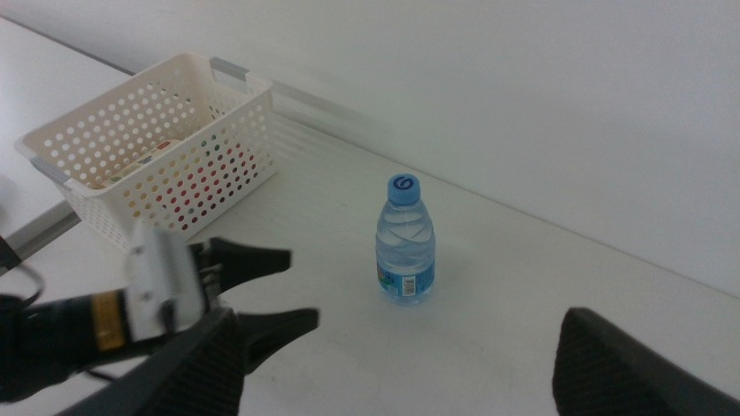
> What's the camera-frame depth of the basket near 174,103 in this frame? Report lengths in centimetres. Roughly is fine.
Somewhere near 77 centimetres.
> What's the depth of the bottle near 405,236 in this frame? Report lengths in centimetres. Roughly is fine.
Somewhere near 52 centimetres.
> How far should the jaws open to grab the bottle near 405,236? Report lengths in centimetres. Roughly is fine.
Best guess: 6 centimetres.
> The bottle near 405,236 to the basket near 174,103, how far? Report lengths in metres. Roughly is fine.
I'd say 0.45 metres.
